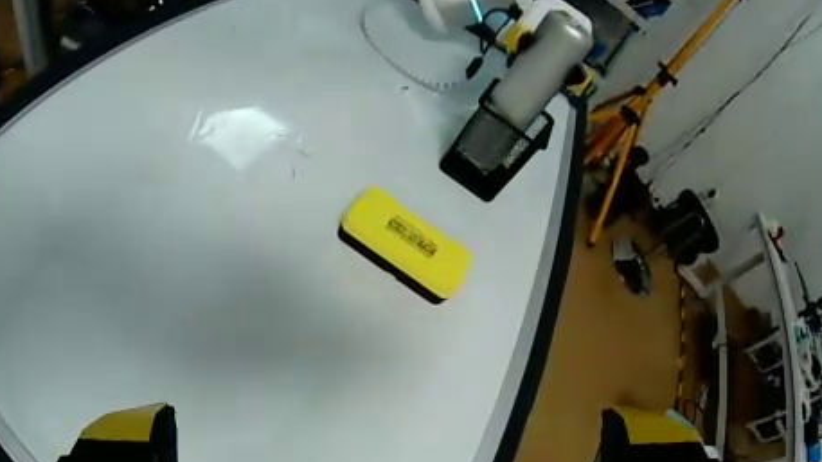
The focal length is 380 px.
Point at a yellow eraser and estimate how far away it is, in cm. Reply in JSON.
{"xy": [382, 231], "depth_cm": 30.8}
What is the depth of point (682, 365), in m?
1.600
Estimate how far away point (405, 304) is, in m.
0.309
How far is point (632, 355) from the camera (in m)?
1.487
